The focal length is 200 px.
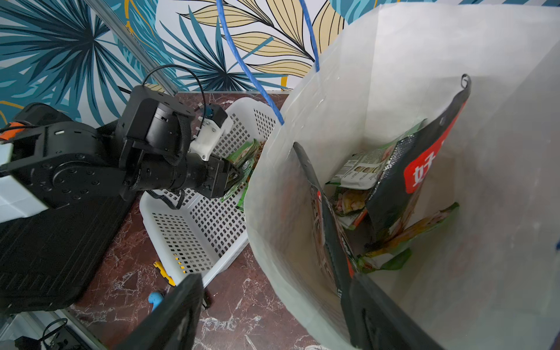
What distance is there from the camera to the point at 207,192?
1.128 feet

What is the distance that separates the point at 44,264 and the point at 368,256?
0.66 meters

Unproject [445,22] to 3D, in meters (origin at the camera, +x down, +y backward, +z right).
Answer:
(-0.144, -0.202, 0.176)

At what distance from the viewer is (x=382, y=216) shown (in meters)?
0.21

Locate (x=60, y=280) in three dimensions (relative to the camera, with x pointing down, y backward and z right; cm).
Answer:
(23.4, -45.4, -49.5)

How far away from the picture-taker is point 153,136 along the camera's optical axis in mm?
237

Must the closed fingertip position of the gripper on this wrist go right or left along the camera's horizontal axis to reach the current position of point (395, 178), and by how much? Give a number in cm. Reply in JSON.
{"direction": "right", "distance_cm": 11.1}

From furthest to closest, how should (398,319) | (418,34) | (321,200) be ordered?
(418,34) → (321,200) → (398,319)

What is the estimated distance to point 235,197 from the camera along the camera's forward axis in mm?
484

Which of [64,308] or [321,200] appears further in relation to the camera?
[64,308]

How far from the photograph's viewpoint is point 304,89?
8.17 inches

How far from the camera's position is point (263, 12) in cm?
47.5

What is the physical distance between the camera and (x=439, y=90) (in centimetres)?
25.6

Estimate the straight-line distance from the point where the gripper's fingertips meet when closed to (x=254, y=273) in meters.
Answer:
0.34

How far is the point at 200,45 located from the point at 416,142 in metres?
0.66

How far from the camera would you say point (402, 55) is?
25.0 cm

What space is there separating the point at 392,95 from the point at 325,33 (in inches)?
10.46

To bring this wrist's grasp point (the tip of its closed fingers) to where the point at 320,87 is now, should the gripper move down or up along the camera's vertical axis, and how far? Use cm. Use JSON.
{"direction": "up", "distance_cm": 14.2}

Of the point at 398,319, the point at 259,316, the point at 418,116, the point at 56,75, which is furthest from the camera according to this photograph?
the point at 56,75

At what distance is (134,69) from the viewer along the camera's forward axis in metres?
0.72

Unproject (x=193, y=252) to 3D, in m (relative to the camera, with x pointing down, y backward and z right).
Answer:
(0.157, -0.411, -0.171)

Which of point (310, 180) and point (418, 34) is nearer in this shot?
point (310, 180)

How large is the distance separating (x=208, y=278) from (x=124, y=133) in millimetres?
230

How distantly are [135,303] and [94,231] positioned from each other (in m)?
0.20

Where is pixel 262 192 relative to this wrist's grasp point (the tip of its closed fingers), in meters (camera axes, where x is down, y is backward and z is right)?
(-0.032, -0.095, -0.013)

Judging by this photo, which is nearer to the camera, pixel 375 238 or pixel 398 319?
pixel 398 319

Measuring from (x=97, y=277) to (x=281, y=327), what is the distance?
0.50m
